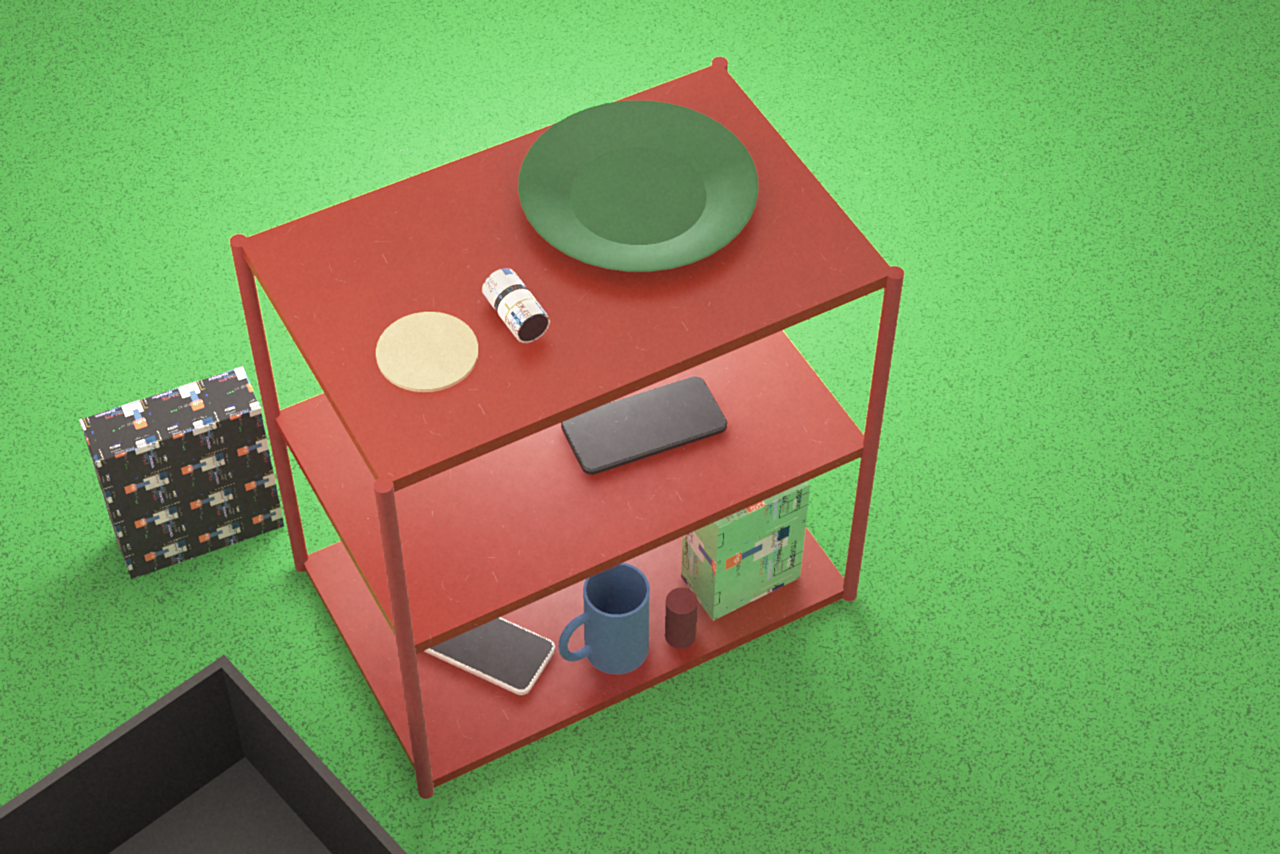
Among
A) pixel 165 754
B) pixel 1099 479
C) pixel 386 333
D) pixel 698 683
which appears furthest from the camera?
pixel 1099 479

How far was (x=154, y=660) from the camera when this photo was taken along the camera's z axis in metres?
2.29

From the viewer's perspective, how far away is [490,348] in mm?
1889

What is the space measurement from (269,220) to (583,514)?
79.1 cm

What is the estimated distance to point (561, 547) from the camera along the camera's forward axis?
6.759 feet

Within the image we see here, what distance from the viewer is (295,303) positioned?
1.92 meters

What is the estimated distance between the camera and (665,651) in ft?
7.48

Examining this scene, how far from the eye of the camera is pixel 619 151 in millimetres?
2035

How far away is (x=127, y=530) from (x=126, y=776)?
1.003 ft

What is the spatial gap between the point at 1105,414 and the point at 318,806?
100.3 cm

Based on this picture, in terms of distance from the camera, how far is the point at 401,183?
6.603 ft

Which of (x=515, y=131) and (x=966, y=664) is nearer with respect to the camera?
(x=966, y=664)

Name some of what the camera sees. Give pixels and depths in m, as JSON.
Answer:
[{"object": "phone", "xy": [644, 425], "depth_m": 2.141}, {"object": "cylinder", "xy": [681, 618], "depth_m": 2.237}]

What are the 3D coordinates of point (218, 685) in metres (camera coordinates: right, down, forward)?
(-0.401, 0.246, 2.097)

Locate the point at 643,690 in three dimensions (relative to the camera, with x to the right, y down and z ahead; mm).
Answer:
(4, 271, 2266)

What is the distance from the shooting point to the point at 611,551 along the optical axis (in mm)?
2058

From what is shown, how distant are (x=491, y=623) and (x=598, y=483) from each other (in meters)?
0.26
